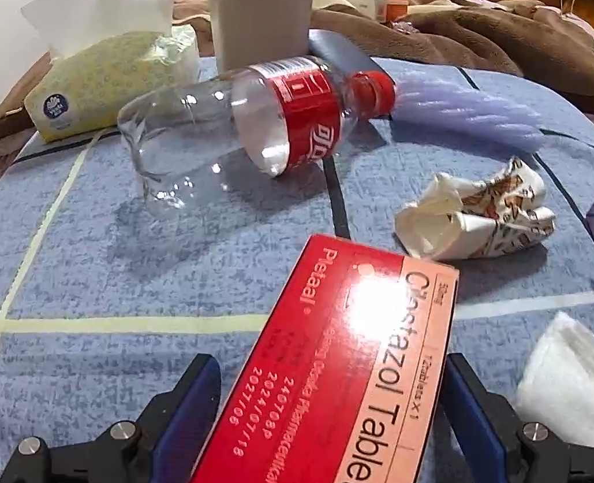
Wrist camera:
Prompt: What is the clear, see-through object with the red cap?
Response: An empty plastic bottle

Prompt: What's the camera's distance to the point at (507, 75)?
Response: Maybe 33.2 cm.

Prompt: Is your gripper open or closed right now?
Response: My gripper is partly open, with its fingers on either side of a box.

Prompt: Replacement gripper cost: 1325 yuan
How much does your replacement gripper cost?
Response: 1325 yuan

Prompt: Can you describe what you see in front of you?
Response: I see a blue cloth-covered surface with pale and dark lines, and a red and peach medicine box between my gripper's fingers. Beyond it are an empty clear plastic bottle with a red cap and label, a crumpled wrapper, a bumpy light purple object and a yellow-patterned tissue pack. Brown fabric lies in the background.

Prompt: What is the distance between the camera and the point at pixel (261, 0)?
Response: Somewhere near 20.7 cm.

